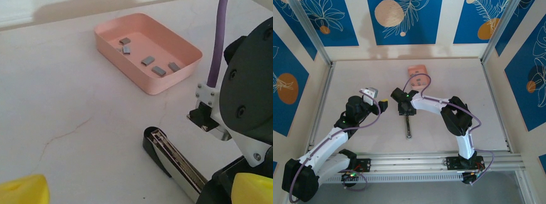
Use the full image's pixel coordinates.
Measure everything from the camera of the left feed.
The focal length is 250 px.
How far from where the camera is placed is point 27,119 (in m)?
0.349

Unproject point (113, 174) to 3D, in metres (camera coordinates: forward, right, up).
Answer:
(0.308, -0.029, -0.090)

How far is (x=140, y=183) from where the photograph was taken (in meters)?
0.305

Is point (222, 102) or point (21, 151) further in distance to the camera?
point (21, 151)

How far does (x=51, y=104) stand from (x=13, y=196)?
31.2 cm

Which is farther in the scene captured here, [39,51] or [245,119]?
[39,51]

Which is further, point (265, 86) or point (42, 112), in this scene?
point (42, 112)

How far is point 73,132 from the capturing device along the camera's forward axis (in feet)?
1.125

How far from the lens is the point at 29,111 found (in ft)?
1.174

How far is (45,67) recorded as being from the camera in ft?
1.400

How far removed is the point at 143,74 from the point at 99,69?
9.5 cm

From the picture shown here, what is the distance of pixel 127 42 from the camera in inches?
19.63

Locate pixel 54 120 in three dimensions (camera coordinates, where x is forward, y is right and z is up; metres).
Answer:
(0.352, -0.116, -0.027)

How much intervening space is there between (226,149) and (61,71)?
0.293 m

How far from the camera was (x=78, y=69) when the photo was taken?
0.433m

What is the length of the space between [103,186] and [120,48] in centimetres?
27.9

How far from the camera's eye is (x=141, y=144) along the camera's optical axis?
34.3 cm

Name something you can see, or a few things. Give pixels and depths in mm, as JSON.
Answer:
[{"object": "pink tray", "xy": [121, 64], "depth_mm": 426}, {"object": "staples", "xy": [148, 61], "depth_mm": 464}]
